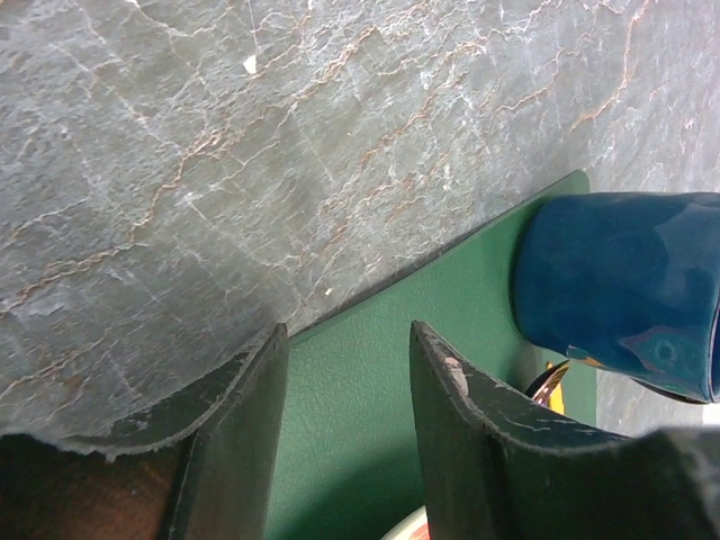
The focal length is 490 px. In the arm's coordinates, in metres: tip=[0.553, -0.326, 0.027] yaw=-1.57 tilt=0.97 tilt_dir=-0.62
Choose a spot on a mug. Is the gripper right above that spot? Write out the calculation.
Mug: at (639, 263)
Going straight down, the gripper lands at: (314, 322)
Offset right in the image: about 0.122 m
Offset up in the image: about 0.014 m
Image right, in the arm's axes = (cos(yaw), sin(yaw)) = (cos(-1.57), sin(-1.57)) = (0.001, -1.000)
Image up, in the arm's axes = (-sin(yaw), cos(yaw)) = (1.000, 0.001)
Move = offset right * image right + offset up * image up = 0.122 * (0.001, -1.000) + 0.014 * (1.000, 0.001) = (0.014, -0.122) m
Target = tip + move = (0.553, -0.326) + (0.014, -0.122) = (0.567, -0.448) m
Length of the move = sqrt(0.014^2 + (-0.122)^2) = 0.123 m
Lined up (within 0.02 m)? 0.123 >= 0.02, so no
